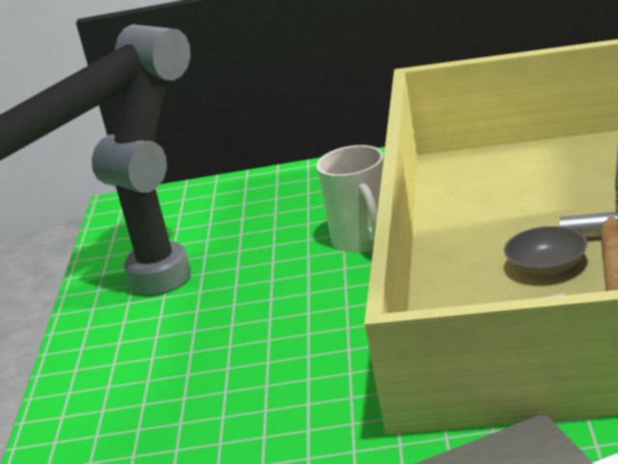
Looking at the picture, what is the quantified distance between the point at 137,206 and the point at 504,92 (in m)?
0.499

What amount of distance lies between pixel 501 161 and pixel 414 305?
0.338 m

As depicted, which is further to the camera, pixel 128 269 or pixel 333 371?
pixel 128 269

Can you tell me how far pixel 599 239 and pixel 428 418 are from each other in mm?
361

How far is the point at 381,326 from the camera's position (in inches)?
44.15

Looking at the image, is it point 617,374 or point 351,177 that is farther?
point 351,177

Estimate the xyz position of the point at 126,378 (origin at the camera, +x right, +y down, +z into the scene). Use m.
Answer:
(-0.190, 0.152, 1.341)

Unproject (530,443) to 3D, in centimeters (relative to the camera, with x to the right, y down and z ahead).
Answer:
(19.1, 18.2, 110.9)

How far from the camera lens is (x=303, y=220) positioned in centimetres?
158.5

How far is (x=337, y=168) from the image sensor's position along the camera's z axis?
1.515m

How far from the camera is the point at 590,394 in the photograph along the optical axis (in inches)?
44.63

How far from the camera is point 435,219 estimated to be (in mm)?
1518

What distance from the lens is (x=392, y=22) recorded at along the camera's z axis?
1.886 metres

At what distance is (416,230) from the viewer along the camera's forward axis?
4.932ft

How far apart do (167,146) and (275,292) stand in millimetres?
599

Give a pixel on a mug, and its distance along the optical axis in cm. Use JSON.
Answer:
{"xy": [351, 195], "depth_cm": 145.4}

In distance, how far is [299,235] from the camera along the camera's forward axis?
1.553 m

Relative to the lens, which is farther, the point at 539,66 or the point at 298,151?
the point at 298,151
